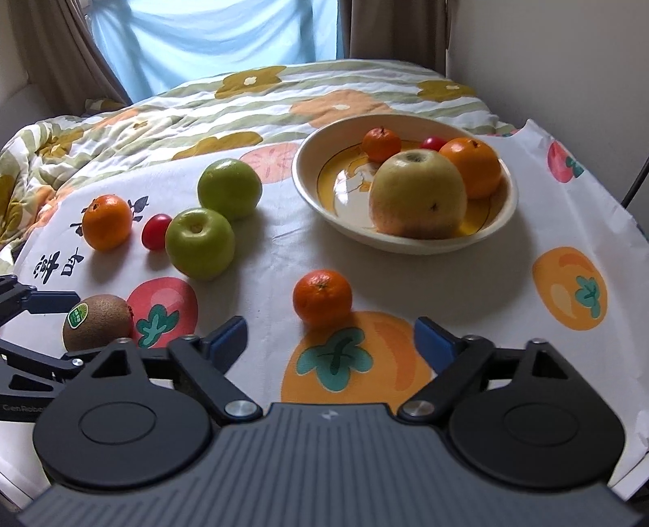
(1) The surface at <316, 172> vs the surface at <417, 212>, which is nearer the lens?
Solution: the surface at <417, 212>
(2) Which is nearest the camera out of the surface at <376, 362> and the surface at <490, 245>?
Solution: the surface at <376, 362>
(3) Is the surface at <552, 147> farther from the camera than the surface at <355, 374>? Yes or no?
Solution: yes
(4) Work out how far the surface at <397, 52> is from the camera's viewpoint.
Solution: 48.3 inches
